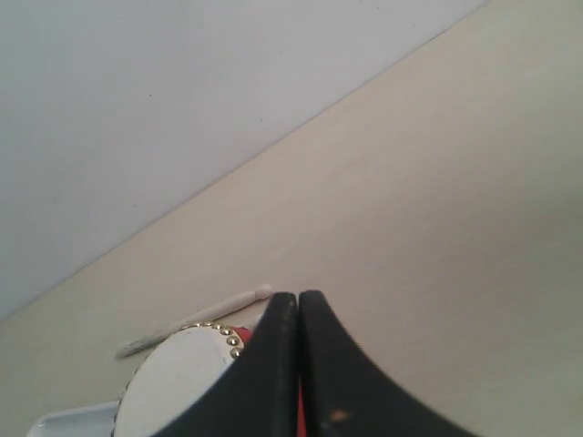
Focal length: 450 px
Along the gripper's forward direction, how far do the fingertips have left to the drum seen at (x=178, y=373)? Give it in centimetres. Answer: roughly 15.1 centimetres
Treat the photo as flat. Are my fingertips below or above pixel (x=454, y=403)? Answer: above
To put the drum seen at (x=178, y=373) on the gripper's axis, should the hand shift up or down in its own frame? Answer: down
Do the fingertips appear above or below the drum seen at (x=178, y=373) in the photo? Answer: above
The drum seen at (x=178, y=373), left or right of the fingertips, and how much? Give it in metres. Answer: left by 0.077 metres
